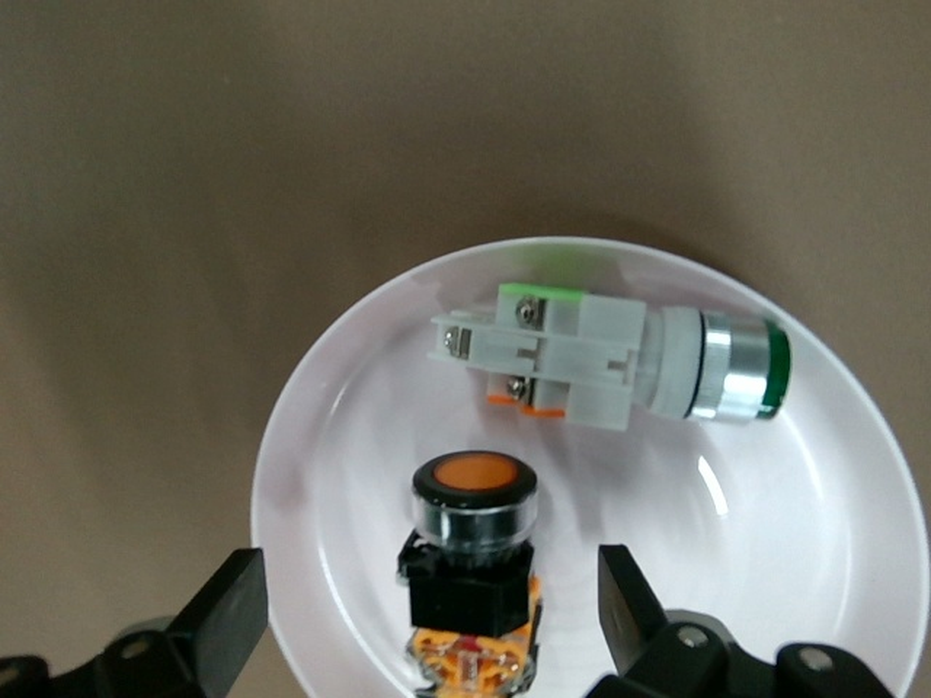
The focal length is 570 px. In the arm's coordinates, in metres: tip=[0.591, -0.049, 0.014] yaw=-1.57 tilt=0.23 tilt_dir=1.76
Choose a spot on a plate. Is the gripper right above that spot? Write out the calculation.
Plate: pixel (780, 527)
Spot straight below the gripper: (431, 556)
Error right in the picture ≈ 0.097 m
Error up in the picture ≈ 0.011 m
Picture right, in the arm's axes = (cos(yaw), sin(yaw)) = (cos(-1.57), sin(-1.57)) = (0.001, -1.000)
Picture up, in the arm's axes = (-sin(yaw), cos(yaw)) = (1.000, 0.001)
Move = error right × picture right + error up × picture up = 0.097 × (0.001, -1.000) + 0.011 × (1.000, 0.001) = (0.011, -0.097) m
New position = tip + move = (0.591, -0.049) + (0.011, -0.097) = (0.602, -0.146) m
Distance to move = √(0.011² + (-0.097)²) = 0.098 m
Lined up (within 0.02 m)? 0.098 ≥ 0.02, so no
